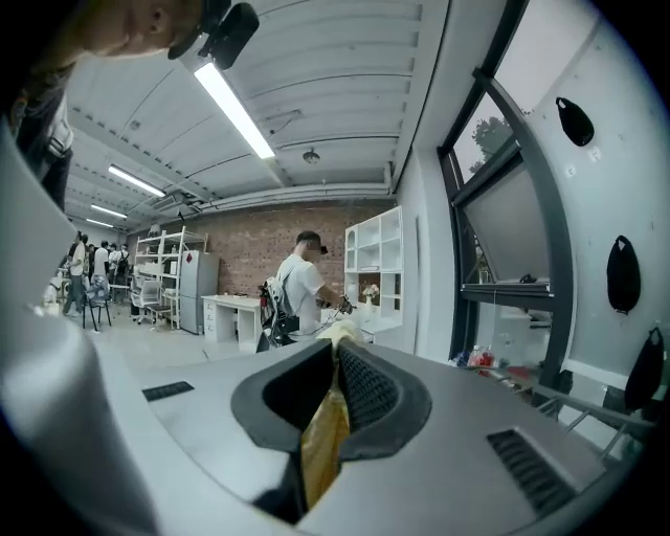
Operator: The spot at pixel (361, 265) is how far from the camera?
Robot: 2.03m
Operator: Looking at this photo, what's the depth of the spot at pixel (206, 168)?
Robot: 2.03m
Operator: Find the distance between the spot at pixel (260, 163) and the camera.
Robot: 2.15m
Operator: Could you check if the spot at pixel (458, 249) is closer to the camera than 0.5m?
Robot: no
